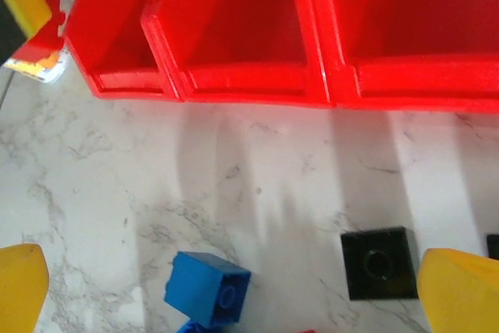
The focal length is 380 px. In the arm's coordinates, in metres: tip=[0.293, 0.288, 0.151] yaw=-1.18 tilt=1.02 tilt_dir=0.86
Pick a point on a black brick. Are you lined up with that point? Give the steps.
Black brick: at (379, 263)
Where the gripper would land if lowered straight down: (377, 280)
Offset right in the image ≈ 0.001 m
Offset up in the image ≈ 0.008 m
Image right, in the arm's axes = (cos(yaw), sin(yaw)) = (cos(-1.18), sin(-1.18)) = (0.381, -0.925)
Image up, in the arm's axes = (-sin(yaw), cos(yaw)) = (0.925, 0.381)
Move = offset right × image right + offset up × image up = 0.001 × (0.381, -0.925) + 0.008 × (0.925, 0.381) = (0.008, 0.002) m
New position = tip + move = (0.293, 0.288) + (0.008, 0.002) = (0.301, 0.290) m
Length of the move = √(0.008² + 0.002²) = 0.008 m
Lined up (within 0.02 m)? 0.008 < 0.02, so yes
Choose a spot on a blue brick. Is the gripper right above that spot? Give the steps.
Blue brick: at (207, 286)
Where the gripper would land if lowered straight down: (377, 280)
Offset right in the image ≈ -0.096 m
Offset up in the image ≈ -0.002 m
Image right, in the arm's axes = (cos(yaw), sin(yaw)) = (cos(-1.18), sin(-1.18)) = (0.381, -0.925)
Image up, in the arm's axes = (-sin(yaw), cos(yaw)) = (0.925, 0.381)
Move = offset right × image right + offset up × image up = -0.096 × (0.381, -0.925) + (-0.002) × (0.925, 0.381) = (-0.038, 0.088) m
New position = tip + move = (0.293, 0.288) + (-0.038, 0.088) = (0.255, 0.376) m
Length of the move = √((-0.038)² + 0.088²) = 0.096 m
Lined up (within 0.02 m)? 0.096 ≥ 0.02, so no
